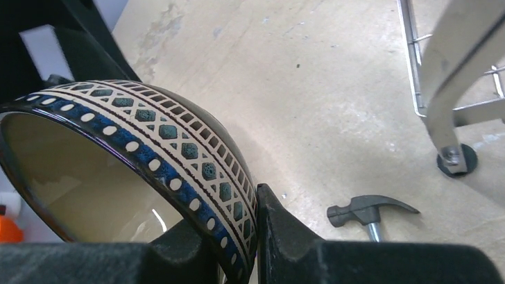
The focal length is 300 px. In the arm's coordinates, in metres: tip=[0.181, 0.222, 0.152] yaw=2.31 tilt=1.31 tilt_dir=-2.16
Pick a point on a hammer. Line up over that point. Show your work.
Hammer: at (363, 212)
Going straight down, the gripper lands at: (346, 213)
Gap right in the image ≈ 0.015 m
Gap up in the image ≈ 0.000 m
Image right, in the arm's axes = (cos(yaw), sin(yaw)) = (cos(2.31), sin(2.31)) = (-0.674, 0.739)
Image up, in the arm's axes = (-sin(yaw), cos(yaw)) = (-0.739, -0.674)
Move = gap right × image right + gap up × image up = 0.015 × (-0.674, 0.739) + 0.000 × (-0.739, -0.674) = (-0.010, 0.011) m
Target = tip + move = (0.181, 0.222) + (-0.010, 0.011) = (0.171, 0.233) m
Length of the move = √((-0.010)² + 0.011²) = 0.015 m
Lined up before moving (within 0.02 m)? 0.015 < 0.02, so yes
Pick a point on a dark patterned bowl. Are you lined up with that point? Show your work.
Dark patterned bowl: at (89, 135)
Going straight down, the gripper lands at: (346, 213)
Gap right in the image ≈ 0.022 m (measured in the arm's xy plane; from this camera angle, the point appears left of the landing spot)
Gap up in the image ≈ -0.003 m
Image right, in the arm's axes = (cos(yaw), sin(yaw)) = (cos(2.31), sin(2.31)) = (-0.674, 0.739)
Image up, in the arm's axes = (-sin(yaw), cos(yaw)) = (-0.739, -0.674)
Move = gap right × image right + gap up × image up = 0.022 × (-0.674, 0.739) + (-0.003) × (-0.739, -0.674) = (-0.013, 0.018) m
Target = tip + move = (0.181, 0.222) + (-0.013, 0.018) = (0.168, 0.240) m
Length of the move = √((-0.013)² + 0.018²) = 0.022 m
Lined up (within 0.02 m)? 0.022 ≥ 0.02, so no
